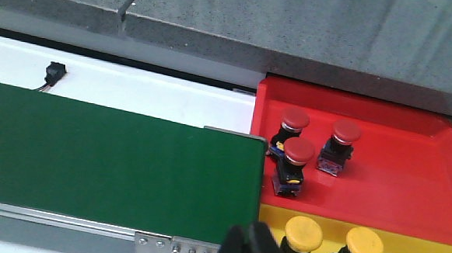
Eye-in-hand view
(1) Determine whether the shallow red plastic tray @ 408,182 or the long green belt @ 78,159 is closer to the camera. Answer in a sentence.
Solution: When the shallow red plastic tray @ 408,182 and the long green belt @ 78,159 are compared by distance to the camera, the closer is the long green belt.
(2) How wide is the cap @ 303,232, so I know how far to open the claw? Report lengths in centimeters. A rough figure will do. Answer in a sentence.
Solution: The physical width of the cap @ 303,232 comes out to 4 cm.
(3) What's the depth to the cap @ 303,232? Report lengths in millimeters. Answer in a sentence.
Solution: The estimated depth of the cap @ 303,232 from the camera is 372 mm.
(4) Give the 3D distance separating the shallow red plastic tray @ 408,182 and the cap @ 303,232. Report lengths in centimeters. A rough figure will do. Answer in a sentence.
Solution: distance from the shallow red plastic tray @ 408,182 to the cap @ 303,232 is roughly 26 cm
